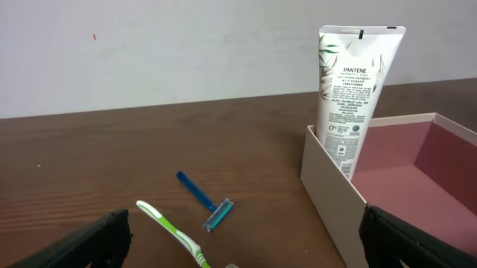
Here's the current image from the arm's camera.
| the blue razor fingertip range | 8.6 inches |
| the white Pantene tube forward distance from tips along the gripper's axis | 6.8 inches |
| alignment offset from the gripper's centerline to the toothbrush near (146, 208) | left 4.7 inches, then down 5.8 inches |
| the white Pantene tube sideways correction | right 4.4 inches |
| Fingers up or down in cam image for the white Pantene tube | up |
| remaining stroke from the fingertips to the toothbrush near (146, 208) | 6.4 inches |
